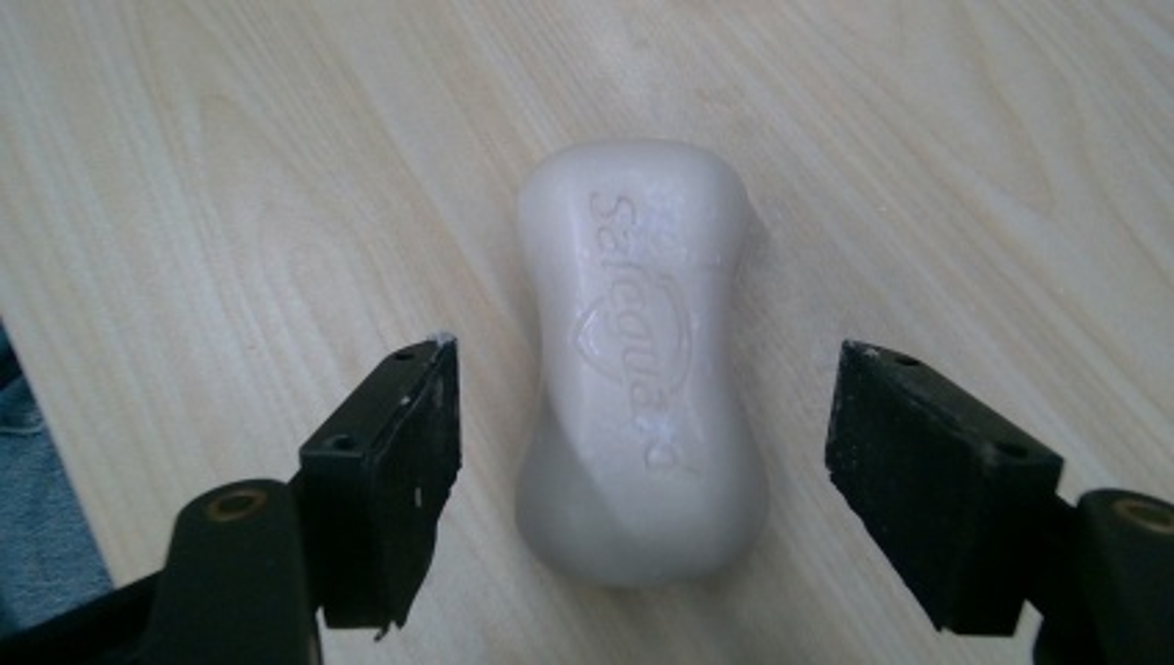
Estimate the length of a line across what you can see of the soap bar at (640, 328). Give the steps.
Physical size: about 9.0 cm
Edge pixels: (640, 142), (640, 586)
Size in the image = 586 - 142 = 444 px
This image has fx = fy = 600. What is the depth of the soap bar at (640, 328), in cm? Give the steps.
Depth = focal length * physical size / size in the image = 600 * 9.0 / 444 = 12.2 cm
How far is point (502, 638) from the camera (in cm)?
13.5
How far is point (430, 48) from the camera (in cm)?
16.5
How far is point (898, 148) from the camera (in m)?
0.157
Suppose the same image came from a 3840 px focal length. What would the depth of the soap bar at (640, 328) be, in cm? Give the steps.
Depth = focal length * physical size / size in the image = 3840 * 9.0 / 444 = 77.8 cm
